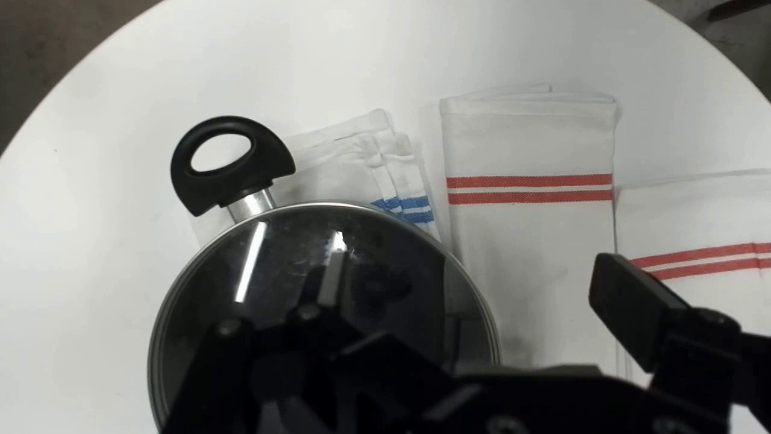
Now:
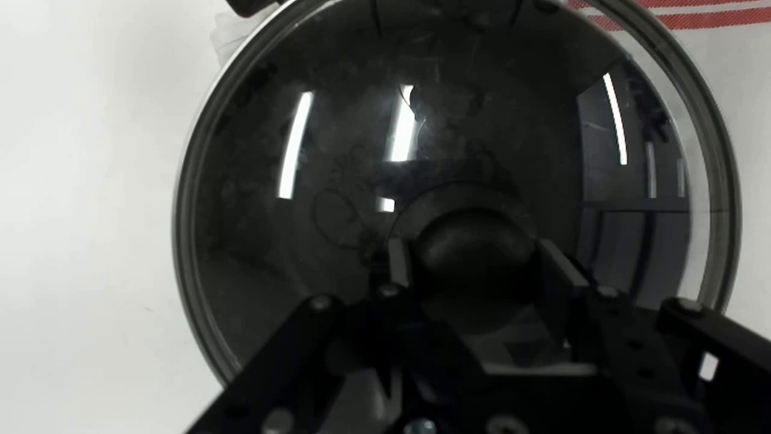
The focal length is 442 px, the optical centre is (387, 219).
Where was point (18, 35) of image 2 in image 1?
[38, 185]
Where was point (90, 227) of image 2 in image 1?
[80, 328]
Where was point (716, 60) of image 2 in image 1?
[555, 225]
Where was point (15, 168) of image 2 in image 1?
[25, 282]
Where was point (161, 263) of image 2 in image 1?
[134, 358]
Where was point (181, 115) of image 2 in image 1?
[157, 247]
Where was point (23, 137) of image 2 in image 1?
[34, 259]
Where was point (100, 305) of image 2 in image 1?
[83, 390]
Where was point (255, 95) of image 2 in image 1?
[201, 274]
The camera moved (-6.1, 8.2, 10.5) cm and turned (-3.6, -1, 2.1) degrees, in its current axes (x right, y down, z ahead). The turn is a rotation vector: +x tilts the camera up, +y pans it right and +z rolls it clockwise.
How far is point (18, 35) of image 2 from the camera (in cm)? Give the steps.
Same point in image 1: (38, 185)
Lens distortion: small
Without the rotation = (38, 185) rotated by (3.6, 1, -2.1) degrees = (47, 170)
Parallax in y = 170 - 35 = 135 px
Pixels from centre = 170 - 219 = -49 px
Depth = (focal length * move down - pixels from centre * move ahead) / parallax = (442 * 8.2 - (-49) * 10.5) / 135 = (3624.4 - (-514.5)) / 135 = 4138.9 / 135 = 30.7 cm
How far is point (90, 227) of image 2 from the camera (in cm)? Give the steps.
Same point in image 1: (80, 328)
Lens distortion: small
Without the rotation = (80, 328) rotated by (3.6, 1, -2.1) degrees = (99, 309)
Parallax in y = 309 - 227 = 82 px
Pixels from centre = 309 - 219 = 90 px
Depth = (focal length * move down - pixels from centre * move ahead) / parallax = (442 * 8.2 - 90 * 10.5) / 82 = (3624.4 - 945) / 82 = 2679.4 / 82 = 32.7 cm
